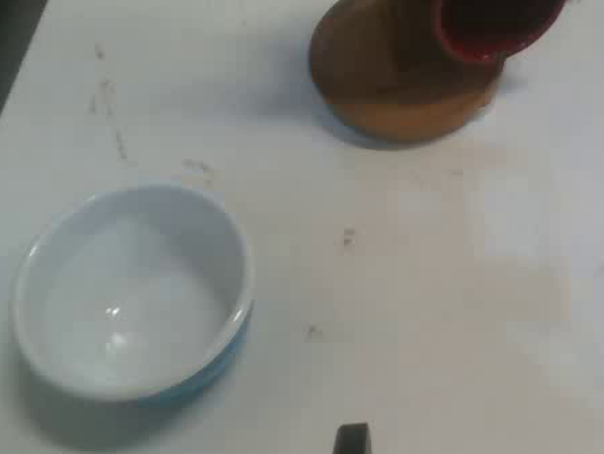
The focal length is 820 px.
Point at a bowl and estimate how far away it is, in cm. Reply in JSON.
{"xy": [134, 293], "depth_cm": 54.5}
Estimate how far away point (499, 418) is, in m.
0.507
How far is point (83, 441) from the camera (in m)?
0.522
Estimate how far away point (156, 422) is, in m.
0.523
